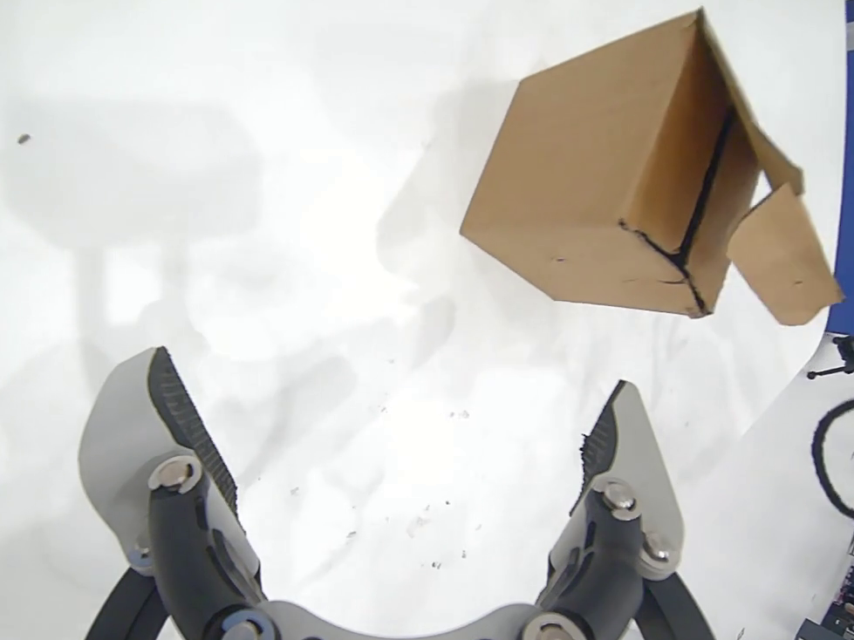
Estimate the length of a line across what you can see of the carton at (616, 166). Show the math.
Real span ≈ 11.4 cm
Edges: (573, 58), (676, 314)
Apparent span = √((676 − 573)² + (314 − 58)²) = 276 px
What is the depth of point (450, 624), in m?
0.257
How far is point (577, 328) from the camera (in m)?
0.254
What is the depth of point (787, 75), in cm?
33.0
